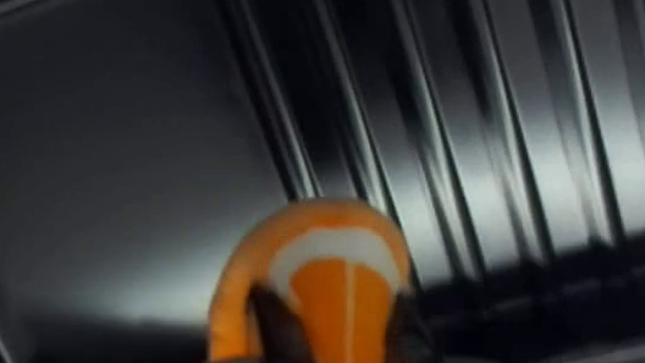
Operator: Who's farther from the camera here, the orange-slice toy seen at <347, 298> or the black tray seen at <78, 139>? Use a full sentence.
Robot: Checking the orange-slice toy seen at <347, 298> against the black tray seen at <78, 139>, the farther from the camera turns out to be the black tray.
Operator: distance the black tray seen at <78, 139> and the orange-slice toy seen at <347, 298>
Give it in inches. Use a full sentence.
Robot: distance from the black tray seen at <78, 139> to the orange-slice toy seen at <347, 298> is roughly 4.3 in
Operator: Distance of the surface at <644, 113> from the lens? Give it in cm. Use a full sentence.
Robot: From where the picture was taken, the surface at <644, 113> is about 23.7 cm away.
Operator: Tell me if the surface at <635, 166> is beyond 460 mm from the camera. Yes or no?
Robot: No
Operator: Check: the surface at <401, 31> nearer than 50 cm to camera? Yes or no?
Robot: Yes
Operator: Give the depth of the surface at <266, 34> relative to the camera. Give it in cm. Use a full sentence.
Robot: From the viewpoint of this photo, the surface at <266, 34> is 22.8 cm away.
